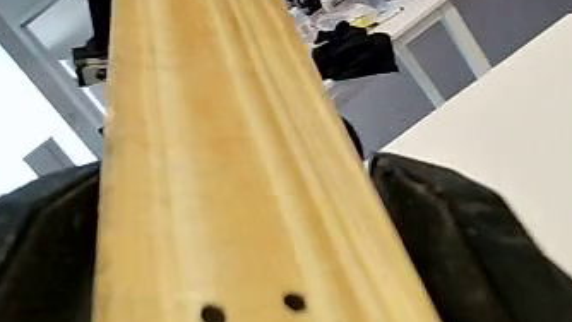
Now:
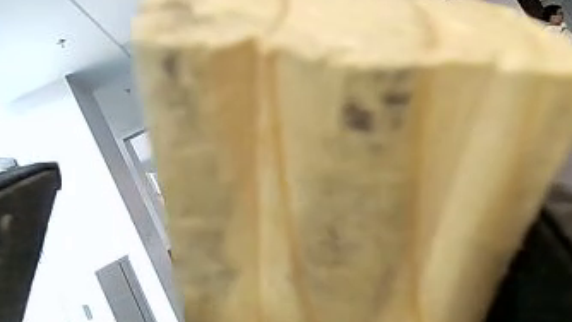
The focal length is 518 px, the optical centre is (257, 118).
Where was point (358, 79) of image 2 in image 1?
out of view
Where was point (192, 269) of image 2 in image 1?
moved
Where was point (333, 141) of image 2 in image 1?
moved
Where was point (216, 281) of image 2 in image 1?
moved
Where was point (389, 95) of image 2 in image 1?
moved
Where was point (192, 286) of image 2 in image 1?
moved
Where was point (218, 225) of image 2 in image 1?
moved
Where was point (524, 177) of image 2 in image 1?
moved
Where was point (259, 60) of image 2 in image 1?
moved
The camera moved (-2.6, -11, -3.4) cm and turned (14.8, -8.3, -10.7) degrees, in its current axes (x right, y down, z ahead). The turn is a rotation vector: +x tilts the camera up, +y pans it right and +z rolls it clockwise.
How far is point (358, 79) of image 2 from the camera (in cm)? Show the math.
Match in image 1: out of view, so can't triangulate
Depth ≈ 5.8 cm
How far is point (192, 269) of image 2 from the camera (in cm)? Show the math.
Match in image 1: it moved, so can't triangulate
Depth ≈ 7.5 cm
